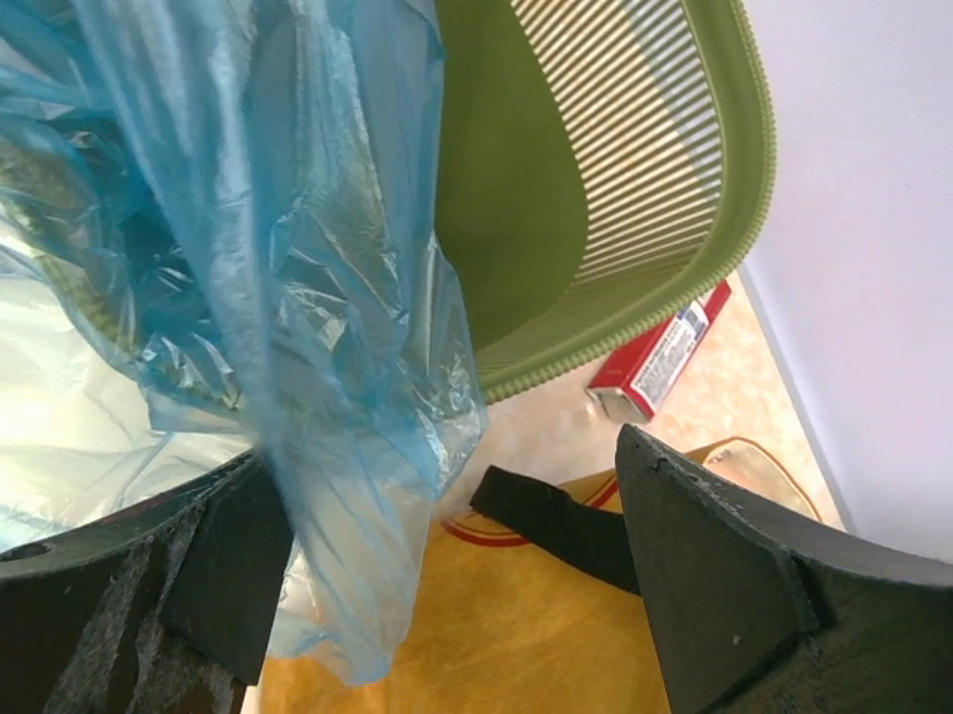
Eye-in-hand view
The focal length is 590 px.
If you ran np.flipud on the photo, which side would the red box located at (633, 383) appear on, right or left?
Right

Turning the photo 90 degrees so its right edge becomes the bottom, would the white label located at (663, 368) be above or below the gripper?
Below

